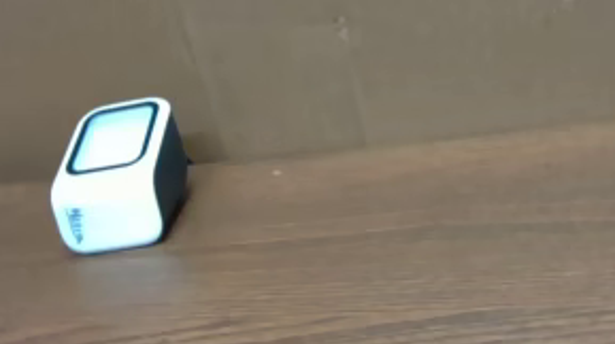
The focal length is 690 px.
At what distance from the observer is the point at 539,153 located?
56.5cm

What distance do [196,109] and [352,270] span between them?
30.1 centimetres

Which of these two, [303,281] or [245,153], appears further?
[245,153]

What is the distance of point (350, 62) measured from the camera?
0.632 metres

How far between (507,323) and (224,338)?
0.575 feet

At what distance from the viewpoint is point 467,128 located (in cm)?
62.9

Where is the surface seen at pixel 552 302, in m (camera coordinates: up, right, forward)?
(-0.076, 0.143, 0.391)

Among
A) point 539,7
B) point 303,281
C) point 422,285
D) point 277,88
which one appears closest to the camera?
point 422,285

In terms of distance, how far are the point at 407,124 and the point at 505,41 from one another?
0.119 m

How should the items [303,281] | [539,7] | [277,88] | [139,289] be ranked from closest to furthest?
[303,281] < [139,289] < [539,7] < [277,88]

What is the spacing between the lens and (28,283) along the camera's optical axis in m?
0.572

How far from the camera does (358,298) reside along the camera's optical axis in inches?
17.43

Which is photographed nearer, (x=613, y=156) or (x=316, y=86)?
(x=613, y=156)

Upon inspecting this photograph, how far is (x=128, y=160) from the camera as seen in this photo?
1.904ft

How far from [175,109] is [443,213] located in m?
0.321

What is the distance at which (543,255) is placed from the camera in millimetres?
434

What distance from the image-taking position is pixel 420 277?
448 millimetres

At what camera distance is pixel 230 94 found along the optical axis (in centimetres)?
68.5

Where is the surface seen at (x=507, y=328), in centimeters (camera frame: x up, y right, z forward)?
(-8.8, 11.3, 38.2)

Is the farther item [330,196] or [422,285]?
[330,196]

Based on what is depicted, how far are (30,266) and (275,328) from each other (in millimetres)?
268

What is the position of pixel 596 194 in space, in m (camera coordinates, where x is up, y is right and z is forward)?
(-0.016, 0.210, 0.484)

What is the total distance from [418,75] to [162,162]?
237mm
